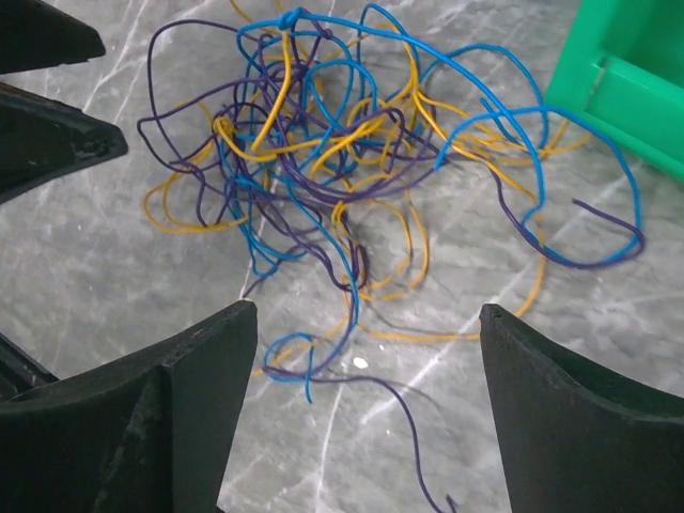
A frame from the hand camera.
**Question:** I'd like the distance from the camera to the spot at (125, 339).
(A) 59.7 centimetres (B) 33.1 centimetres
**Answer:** (B)

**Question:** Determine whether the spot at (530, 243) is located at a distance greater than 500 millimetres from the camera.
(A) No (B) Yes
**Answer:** (A)

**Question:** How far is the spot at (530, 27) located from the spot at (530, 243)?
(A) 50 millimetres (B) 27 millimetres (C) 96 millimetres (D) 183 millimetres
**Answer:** (C)

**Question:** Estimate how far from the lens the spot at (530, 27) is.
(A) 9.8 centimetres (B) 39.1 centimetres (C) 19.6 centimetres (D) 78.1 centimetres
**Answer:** (C)

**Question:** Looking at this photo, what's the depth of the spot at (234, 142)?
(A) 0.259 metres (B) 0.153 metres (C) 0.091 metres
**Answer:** (A)

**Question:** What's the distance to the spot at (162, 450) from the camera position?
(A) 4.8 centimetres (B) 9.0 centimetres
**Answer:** (B)

